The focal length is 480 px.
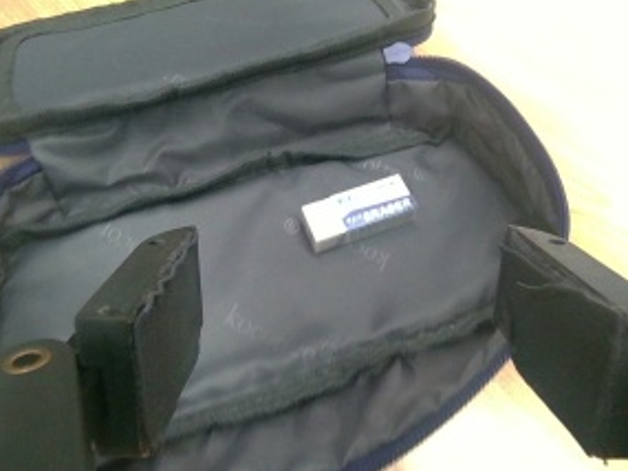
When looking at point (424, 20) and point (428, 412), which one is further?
point (424, 20)

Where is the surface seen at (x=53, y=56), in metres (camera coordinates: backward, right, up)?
(-0.219, -0.121, 0.084)

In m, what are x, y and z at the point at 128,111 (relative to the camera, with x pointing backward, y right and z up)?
(-0.194, -0.076, 0.051)

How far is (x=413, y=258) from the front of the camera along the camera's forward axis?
0.610 feet

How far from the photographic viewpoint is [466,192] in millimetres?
201

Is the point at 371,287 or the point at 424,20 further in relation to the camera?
the point at 424,20

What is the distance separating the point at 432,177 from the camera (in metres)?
0.206

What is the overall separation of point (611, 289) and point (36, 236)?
193 millimetres

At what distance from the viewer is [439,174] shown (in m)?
0.207

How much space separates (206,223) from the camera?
0.643 ft

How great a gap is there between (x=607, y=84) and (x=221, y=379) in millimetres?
243

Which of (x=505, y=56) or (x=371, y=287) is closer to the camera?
(x=371, y=287)

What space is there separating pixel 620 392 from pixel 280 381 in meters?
0.109

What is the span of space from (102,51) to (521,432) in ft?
0.776

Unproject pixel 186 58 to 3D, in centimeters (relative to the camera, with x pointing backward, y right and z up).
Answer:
(-21.0, -5.7, 7.9)

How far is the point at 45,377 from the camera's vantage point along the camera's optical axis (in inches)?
2.44

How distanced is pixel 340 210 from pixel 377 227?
17mm

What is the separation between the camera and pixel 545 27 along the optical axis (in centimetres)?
27.3

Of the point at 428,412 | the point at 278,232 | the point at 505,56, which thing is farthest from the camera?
the point at 505,56

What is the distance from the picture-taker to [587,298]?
7.4cm

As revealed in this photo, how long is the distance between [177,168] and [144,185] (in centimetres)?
1.6

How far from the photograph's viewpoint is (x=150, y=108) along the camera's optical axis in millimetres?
196

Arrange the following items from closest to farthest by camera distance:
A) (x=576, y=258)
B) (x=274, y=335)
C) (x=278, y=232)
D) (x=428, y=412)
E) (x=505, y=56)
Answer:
(x=576, y=258), (x=428, y=412), (x=274, y=335), (x=278, y=232), (x=505, y=56)
